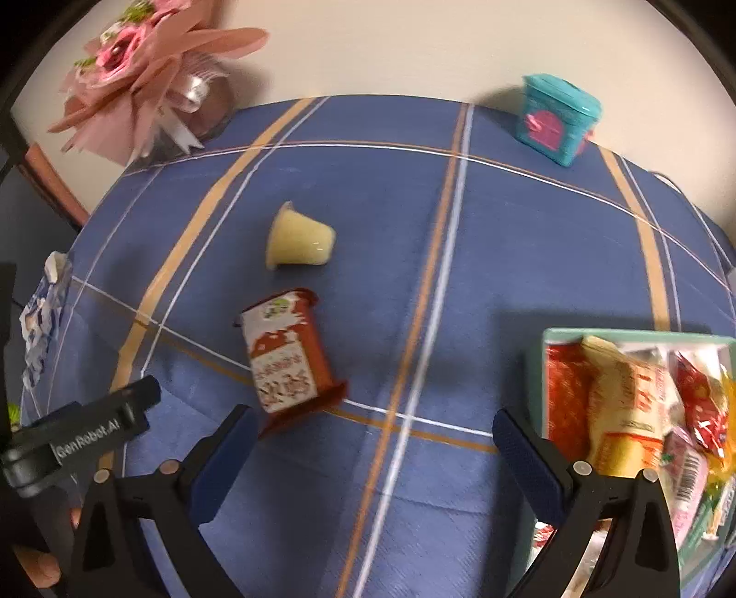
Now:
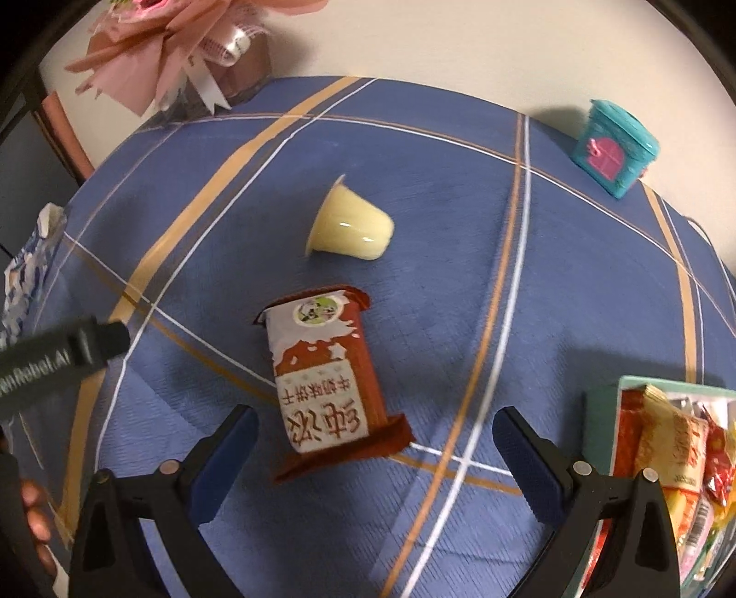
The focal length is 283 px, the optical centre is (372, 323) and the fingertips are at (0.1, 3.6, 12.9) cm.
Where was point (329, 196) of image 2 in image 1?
[277, 220]
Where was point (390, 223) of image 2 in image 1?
[332, 233]
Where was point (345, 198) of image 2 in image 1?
[292, 220]
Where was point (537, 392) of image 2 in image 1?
[472, 355]
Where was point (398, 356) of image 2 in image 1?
[345, 336]
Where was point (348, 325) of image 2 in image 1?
[298, 316]
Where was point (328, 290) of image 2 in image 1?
[284, 292]
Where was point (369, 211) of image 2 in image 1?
[313, 226]
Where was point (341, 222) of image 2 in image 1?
[291, 239]
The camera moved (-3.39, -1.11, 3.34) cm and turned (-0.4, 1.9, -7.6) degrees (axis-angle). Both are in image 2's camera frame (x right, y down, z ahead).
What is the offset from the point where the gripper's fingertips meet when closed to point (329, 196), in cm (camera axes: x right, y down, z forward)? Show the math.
Match in image 1: (277, 220)
Lens distortion: too large to triangulate
Depth by eye ≈ 12.1 cm
Right of the camera ≈ -2.0 cm
Down from the camera ≈ -5.9 cm
From the fingertips = (right, down, depth) - fingertips = (-2.0, -5.9, 12.1) - (0.1, 3.6, 12.9) = (-2.1, -9.5, -0.8) cm
Between the fingers? no
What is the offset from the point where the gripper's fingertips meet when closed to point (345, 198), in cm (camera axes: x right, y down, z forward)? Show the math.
Match in image 1: (292, 220)
Lens distortion: too large to triangulate
Depth by eye ≈ 12.6 cm
Right of the camera ≈ -1.3 cm
Down from the camera ≈ -6.0 cm
From the fingertips = (right, down, depth) - fingertips = (-1.3, -6.0, 12.6) - (0.1, 3.6, 12.9) = (-1.4, -9.6, -0.3) cm
Between the fingers? no
